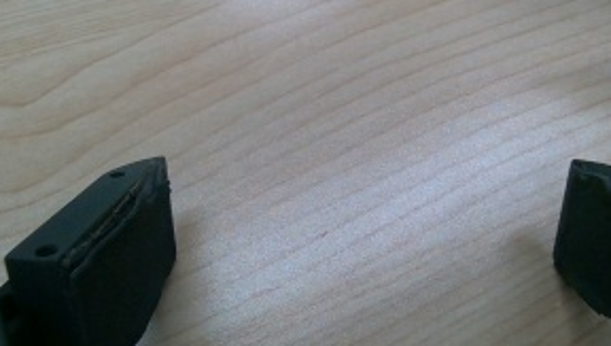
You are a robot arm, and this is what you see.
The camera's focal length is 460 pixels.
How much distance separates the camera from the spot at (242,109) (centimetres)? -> 11.8
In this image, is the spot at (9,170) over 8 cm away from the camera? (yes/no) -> yes
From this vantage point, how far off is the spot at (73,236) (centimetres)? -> 6.6
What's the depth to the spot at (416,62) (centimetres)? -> 12.3
